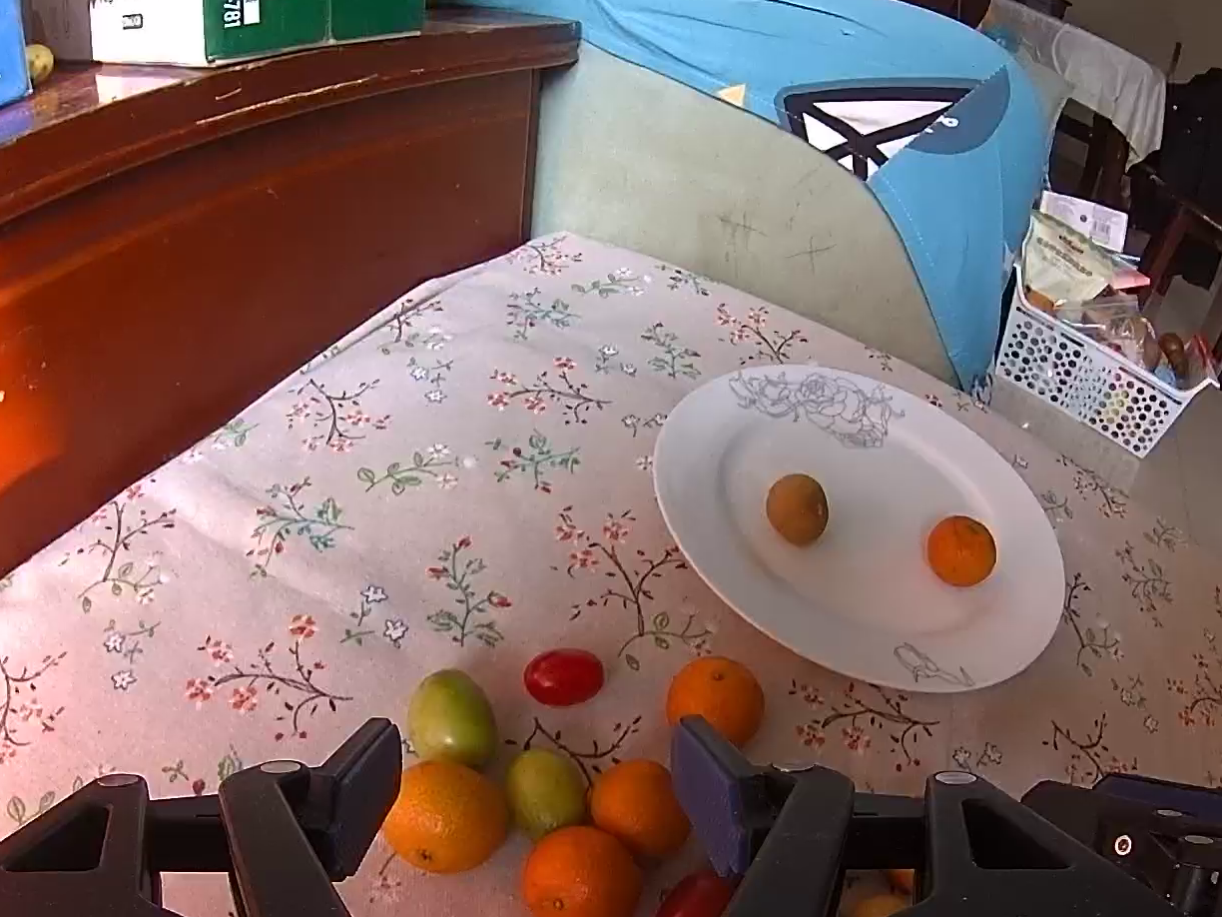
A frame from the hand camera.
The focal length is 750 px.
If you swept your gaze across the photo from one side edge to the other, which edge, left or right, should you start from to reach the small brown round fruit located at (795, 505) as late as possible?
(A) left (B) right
A
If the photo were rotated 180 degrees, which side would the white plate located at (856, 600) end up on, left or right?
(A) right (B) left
B
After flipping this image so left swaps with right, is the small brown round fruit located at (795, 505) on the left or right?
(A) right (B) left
B
